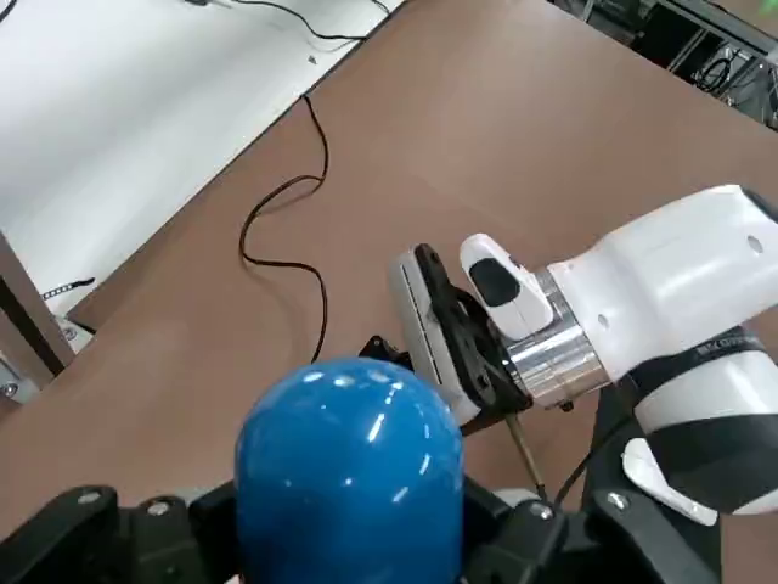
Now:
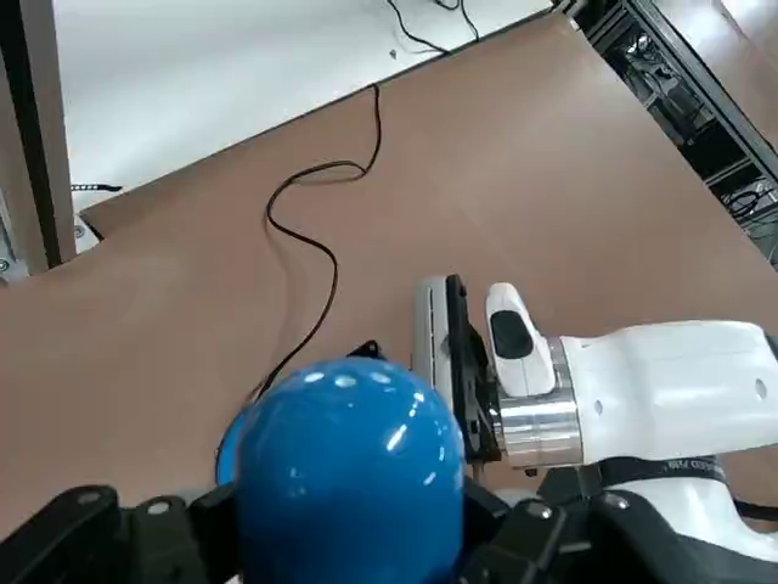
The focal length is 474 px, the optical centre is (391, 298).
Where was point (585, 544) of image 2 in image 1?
on the gripper
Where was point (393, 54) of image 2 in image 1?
[312, 59]
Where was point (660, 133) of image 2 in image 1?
[602, 37]
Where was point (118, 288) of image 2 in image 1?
[125, 372]
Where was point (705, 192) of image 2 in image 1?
[668, 77]
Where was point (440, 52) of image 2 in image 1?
[357, 41]
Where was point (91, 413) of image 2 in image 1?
[138, 495]
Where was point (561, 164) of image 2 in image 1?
[512, 104]
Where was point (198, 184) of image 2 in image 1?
[167, 249]
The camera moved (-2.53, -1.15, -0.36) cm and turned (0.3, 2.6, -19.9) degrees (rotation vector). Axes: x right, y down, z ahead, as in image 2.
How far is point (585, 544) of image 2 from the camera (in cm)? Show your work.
Same point in image 1: it moves with the camera, so can't triangulate
Depth by eye ~ 9.1 cm
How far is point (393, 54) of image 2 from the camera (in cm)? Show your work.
Same point in image 1: (312, 59)
Lens distortion: small
Without the rotation = (312, 59) rotated by (-0.3, -2.6, 19.9) degrees = (377, 45)
Disparity in x = 377 - 393 = -16 px
Pixels from centre = 377 - 391 = -14 px
Depth = (focal length * move right - pixels from centre * move ahead) / disparity = (474 * (-2.53) - (-14) * (-0.36)) / (-16) = (-1199.22 - 5.04) / (-16) = -1204.26 / (-16) = 75.3 cm
